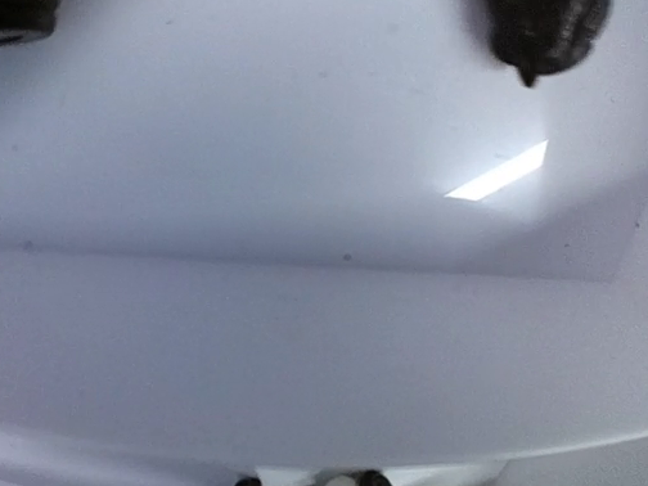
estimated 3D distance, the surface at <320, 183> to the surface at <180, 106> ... 19 mm
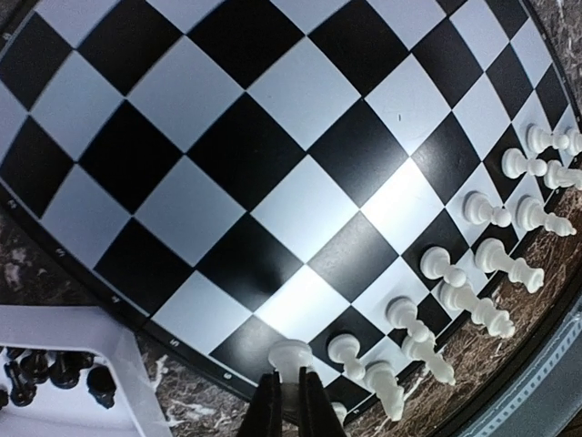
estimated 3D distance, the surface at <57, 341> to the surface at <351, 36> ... 172 mm
